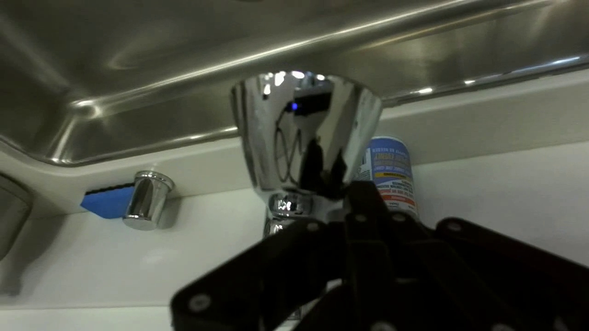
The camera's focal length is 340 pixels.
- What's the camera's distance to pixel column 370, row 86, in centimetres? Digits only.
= 36.1
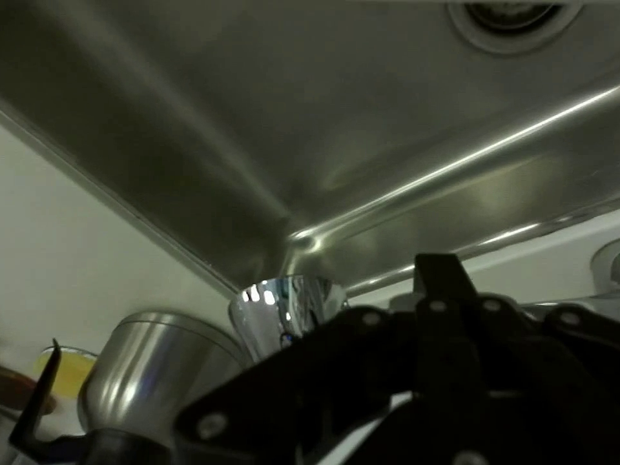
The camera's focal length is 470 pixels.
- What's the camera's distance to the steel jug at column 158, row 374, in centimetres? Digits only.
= 52.3
